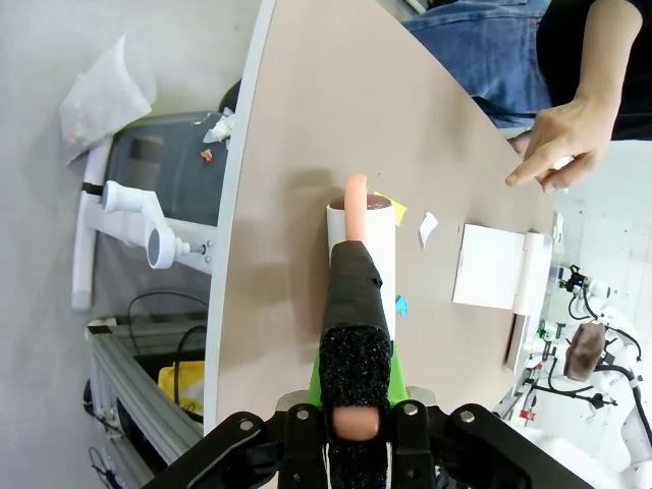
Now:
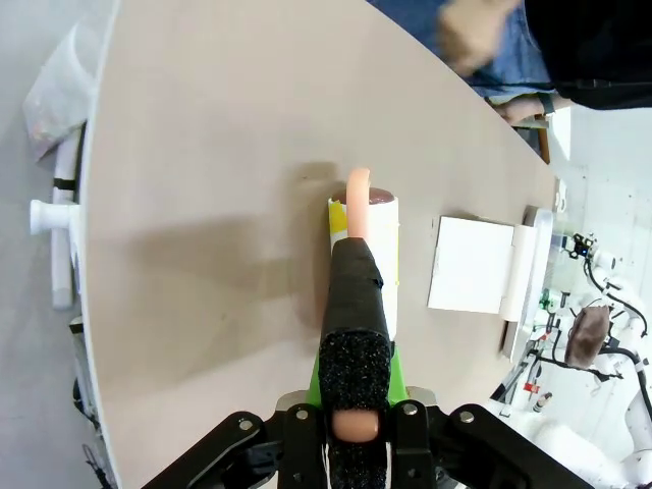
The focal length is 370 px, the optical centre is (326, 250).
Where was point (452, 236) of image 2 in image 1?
[473, 241]
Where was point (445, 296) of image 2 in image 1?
[467, 293]
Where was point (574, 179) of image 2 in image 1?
[571, 214]
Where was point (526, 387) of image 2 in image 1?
[521, 414]
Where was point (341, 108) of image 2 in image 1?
[401, 124]
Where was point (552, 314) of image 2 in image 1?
[548, 342]
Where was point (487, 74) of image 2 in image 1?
[498, 106]
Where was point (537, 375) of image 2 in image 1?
[532, 403]
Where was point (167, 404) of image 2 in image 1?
[266, 347]
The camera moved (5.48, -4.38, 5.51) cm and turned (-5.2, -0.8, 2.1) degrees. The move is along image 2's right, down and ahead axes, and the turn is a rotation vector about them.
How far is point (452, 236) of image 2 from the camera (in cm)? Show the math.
Match in image 1: (473, 241)
Lens distortion: too large to triangulate
Estimated depth: about 38.3 cm
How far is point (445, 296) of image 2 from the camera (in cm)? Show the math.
Match in image 1: (467, 293)
Lens distortion: too large to triangulate
Estimated depth: about 39.3 cm
